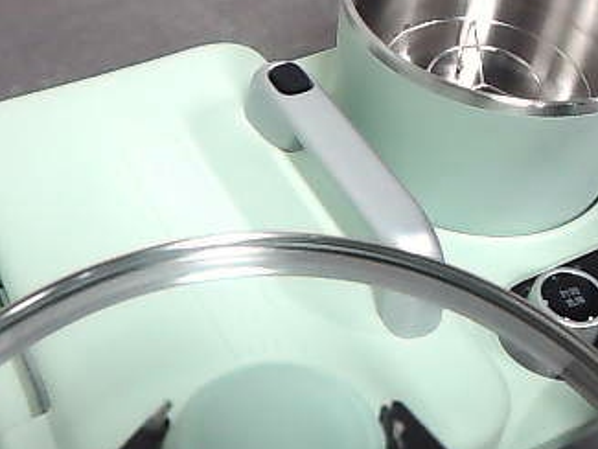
Operator: what is distance of the point at (205, 59) to the camera
Say it as you would aloud.
Robot: Forty-four centimetres.
Operator: The point at (173, 278) — depth? Say it as you would aloud.
Robot: Eighteen centimetres.
Operator: need distance the point at (115, 425) to the point at (356, 153)
Say it as you would aloud.
Robot: Fourteen centimetres.
